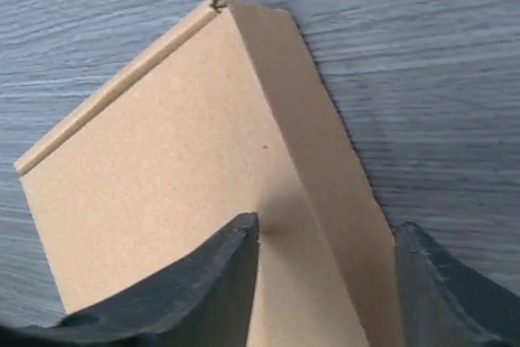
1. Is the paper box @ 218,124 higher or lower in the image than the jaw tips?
Higher.
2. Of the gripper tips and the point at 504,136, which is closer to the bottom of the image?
The gripper tips.
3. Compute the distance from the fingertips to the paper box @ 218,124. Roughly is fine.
45 mm.
